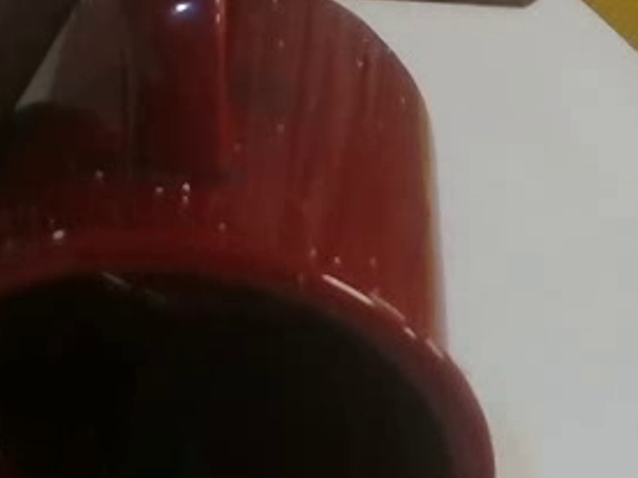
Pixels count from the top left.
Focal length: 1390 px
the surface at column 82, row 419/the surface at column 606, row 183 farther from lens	The surface at column 606, row 183
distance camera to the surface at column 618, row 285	18.0 inches
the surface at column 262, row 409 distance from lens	10.5 inches
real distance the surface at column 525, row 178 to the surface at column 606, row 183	1.5 inches
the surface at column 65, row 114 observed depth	8.5 inches
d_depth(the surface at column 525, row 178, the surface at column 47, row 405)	8.2 inches
